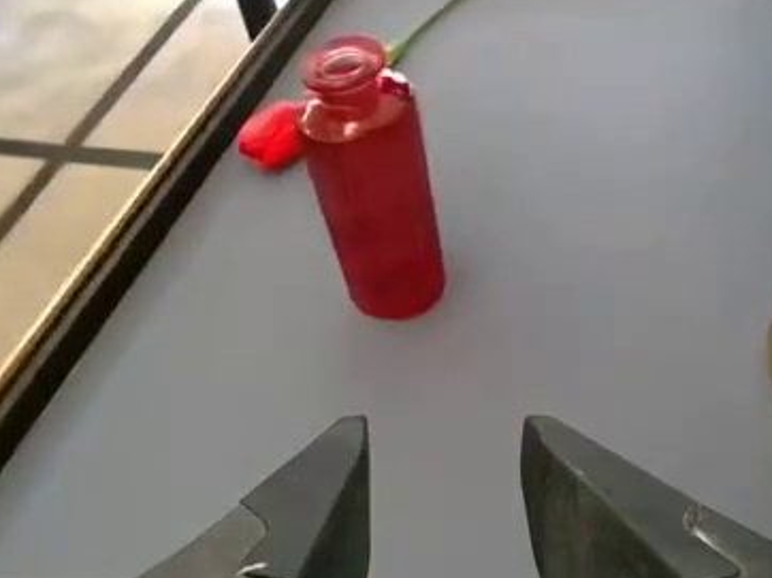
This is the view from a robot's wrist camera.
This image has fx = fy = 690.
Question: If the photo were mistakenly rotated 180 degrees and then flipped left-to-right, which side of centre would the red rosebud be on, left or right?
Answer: Left

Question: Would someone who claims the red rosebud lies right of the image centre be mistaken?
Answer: Yes

